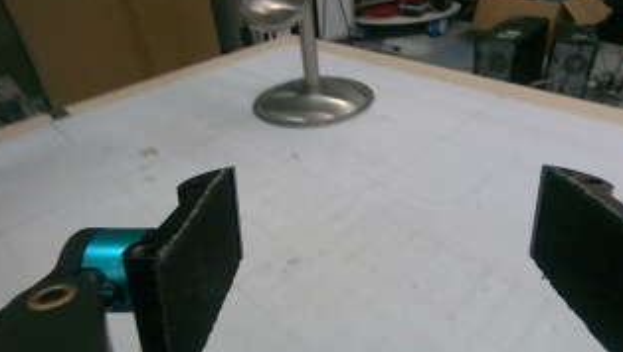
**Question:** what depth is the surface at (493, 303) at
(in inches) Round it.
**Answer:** 10 inches

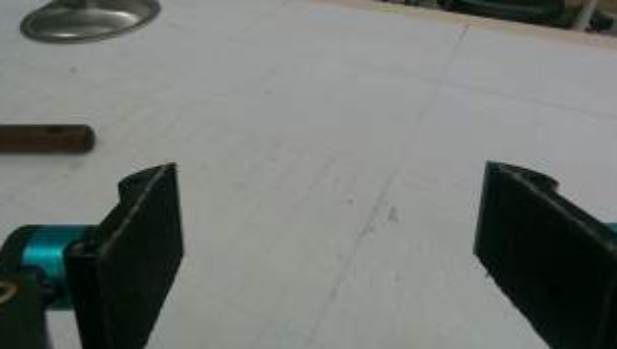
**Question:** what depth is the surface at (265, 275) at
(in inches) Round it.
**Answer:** 8 inches

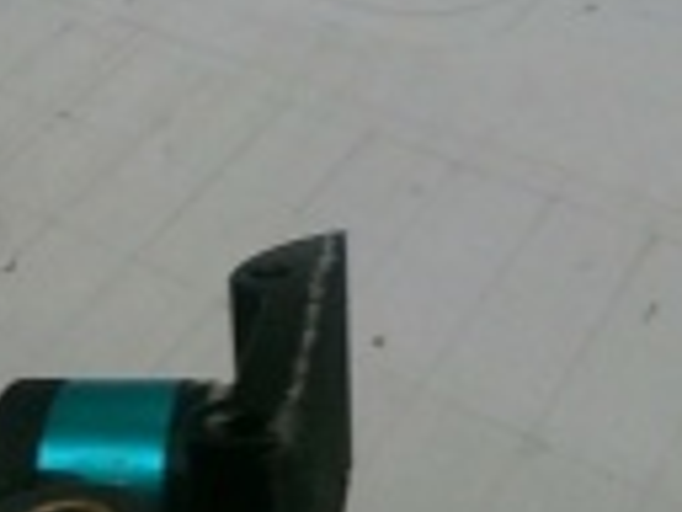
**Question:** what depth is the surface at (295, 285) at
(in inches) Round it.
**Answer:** 4 inches

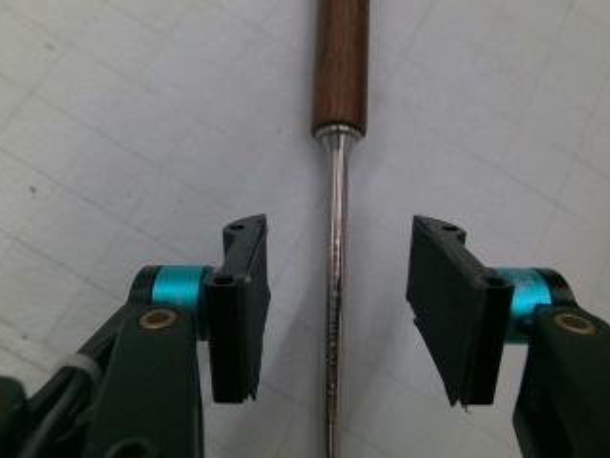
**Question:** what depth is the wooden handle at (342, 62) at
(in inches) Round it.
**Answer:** 5 inches

